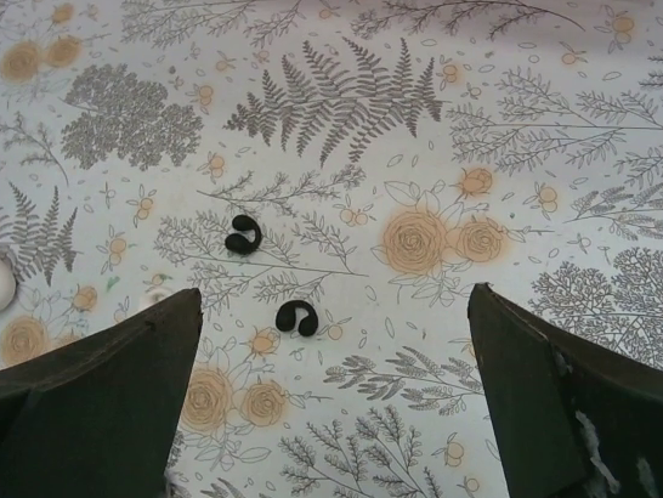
Prompt: does the point at column 86, row 180 sit further than 20cm away from the lens
Write 1 for yes and 0 for no.
Response: 1

Prompt: Estimate how far the point at column 404, row 47 lies from the point at column 466, row 384 in the physical scene.
Response: 23.3cm.

Prompt: I need to know if the point at column 466, row 384 is closer than 36cm to the camera. Write 1 for yes and 0 for no.
Response: 1

Prompt: which one is more distant the point at column 46, row 78 or the point at column 404, row 47
Response: The point at column 46, row 78.

